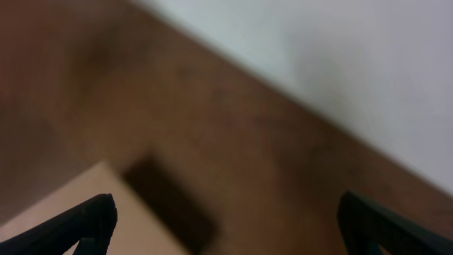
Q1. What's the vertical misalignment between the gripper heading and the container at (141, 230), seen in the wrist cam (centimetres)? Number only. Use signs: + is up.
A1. -16.8

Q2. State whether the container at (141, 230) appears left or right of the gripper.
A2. left

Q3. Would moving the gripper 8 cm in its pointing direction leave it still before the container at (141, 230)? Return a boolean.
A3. true

